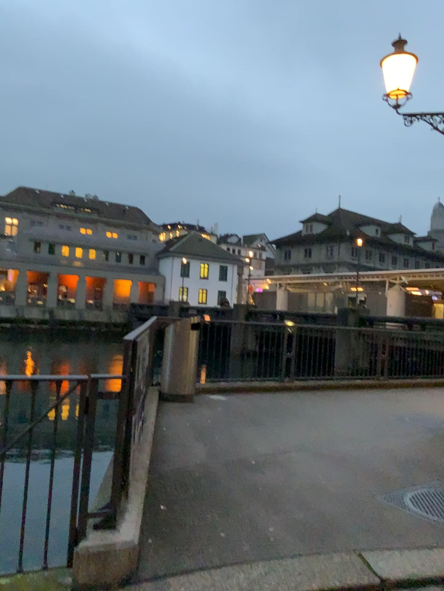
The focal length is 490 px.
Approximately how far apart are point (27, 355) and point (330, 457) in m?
3.04

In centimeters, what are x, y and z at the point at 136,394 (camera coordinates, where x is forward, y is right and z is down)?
(276, -48, 60)

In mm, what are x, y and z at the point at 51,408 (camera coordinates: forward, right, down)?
(2461, -854, 601)

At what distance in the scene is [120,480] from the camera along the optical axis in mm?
2766

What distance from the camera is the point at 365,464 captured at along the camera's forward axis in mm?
4312

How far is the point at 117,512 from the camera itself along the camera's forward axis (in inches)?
107

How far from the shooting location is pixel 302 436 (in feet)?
16.3

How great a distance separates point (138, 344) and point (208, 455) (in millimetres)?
1987

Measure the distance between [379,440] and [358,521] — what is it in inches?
71.1

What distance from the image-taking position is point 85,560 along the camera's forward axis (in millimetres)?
2422

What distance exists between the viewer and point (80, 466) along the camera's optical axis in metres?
2.51

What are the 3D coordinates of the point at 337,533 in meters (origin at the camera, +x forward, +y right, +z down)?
(3.05, 0.72, 1.52)

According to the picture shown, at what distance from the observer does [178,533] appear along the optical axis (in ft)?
9.57

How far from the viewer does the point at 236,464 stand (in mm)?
4094

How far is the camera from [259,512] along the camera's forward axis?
3.26 m
